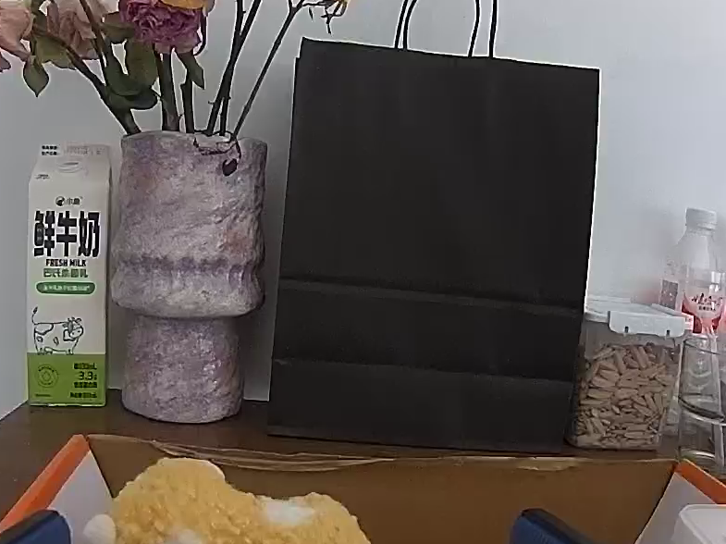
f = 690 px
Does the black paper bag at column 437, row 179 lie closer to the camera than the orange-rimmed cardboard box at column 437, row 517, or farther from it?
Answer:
Farther.
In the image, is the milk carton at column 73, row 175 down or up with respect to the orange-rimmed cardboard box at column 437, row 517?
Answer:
Up.
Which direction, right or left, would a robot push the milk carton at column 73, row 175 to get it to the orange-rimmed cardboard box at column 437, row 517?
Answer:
Right.
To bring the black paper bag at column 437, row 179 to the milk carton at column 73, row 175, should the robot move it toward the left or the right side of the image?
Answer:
Left.
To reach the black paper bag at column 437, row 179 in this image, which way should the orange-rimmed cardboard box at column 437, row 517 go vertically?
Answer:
Up.
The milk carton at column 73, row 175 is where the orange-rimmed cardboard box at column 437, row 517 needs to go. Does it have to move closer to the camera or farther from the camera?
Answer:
Farther.
